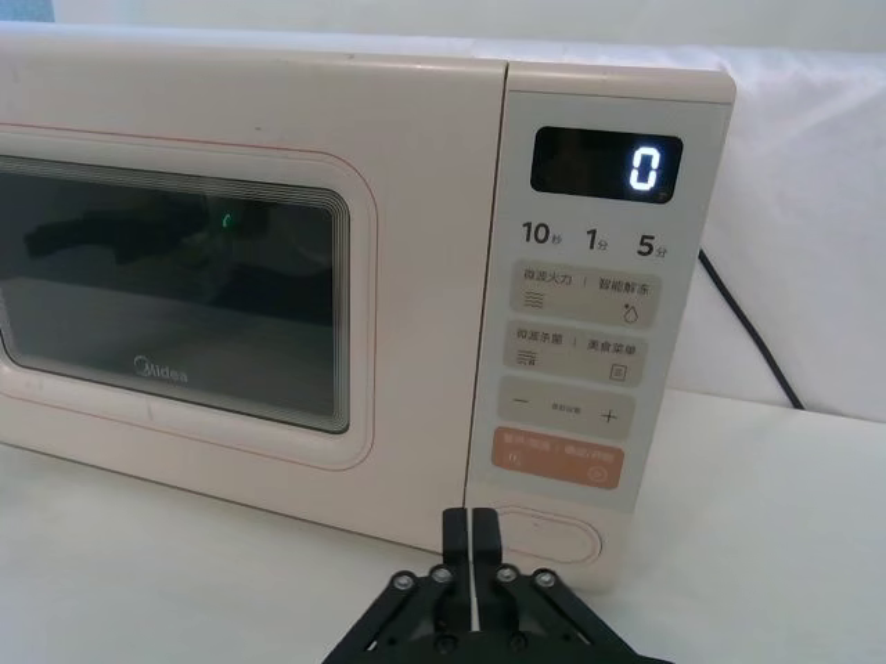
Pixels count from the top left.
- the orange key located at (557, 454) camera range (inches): 9.8
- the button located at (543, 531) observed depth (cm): 26.5
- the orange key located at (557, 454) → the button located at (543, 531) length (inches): 1.8
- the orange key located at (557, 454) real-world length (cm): 5.8
